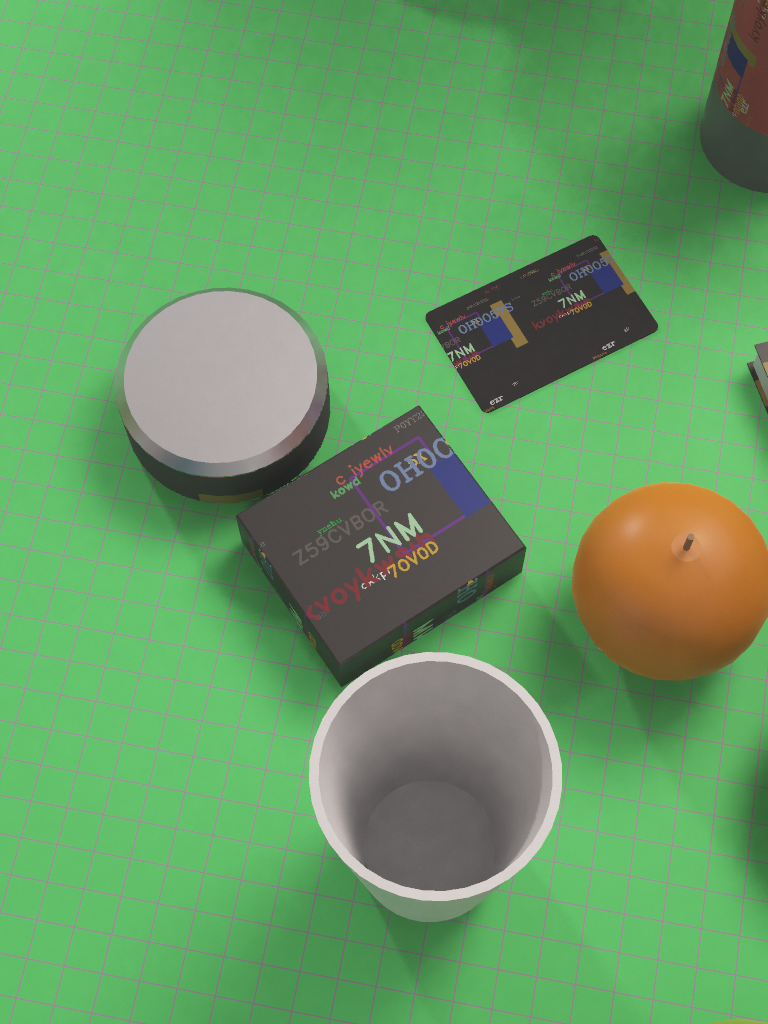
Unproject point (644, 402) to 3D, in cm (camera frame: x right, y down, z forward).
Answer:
(10.9, -4.6, 68.8)

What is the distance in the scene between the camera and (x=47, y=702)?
2.098ft

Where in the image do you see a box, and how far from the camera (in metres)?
(381,544), 0.633 metres

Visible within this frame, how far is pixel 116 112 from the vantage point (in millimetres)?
747

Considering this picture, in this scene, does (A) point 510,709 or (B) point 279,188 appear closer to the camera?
(A) point 510,709

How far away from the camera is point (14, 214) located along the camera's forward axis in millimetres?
726

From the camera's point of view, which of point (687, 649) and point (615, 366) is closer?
point (687, 649)

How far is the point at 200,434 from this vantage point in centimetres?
64.5

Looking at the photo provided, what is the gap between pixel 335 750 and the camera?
21.00 inches

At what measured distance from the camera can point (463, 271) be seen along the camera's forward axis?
0.713 m

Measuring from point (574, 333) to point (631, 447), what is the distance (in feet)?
0.188

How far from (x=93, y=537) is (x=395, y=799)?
16.3 centimetres

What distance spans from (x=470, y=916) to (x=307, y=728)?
0.309 ft

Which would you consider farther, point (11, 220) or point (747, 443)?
point (11, 220)

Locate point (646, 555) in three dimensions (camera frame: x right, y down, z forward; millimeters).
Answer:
(94, 16, 589)

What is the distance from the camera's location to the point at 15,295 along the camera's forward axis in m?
0.710

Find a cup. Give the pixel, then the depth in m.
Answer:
(435, 781), 0.622 m

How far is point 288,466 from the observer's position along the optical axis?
656 mm

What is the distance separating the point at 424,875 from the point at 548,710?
3.17 inches
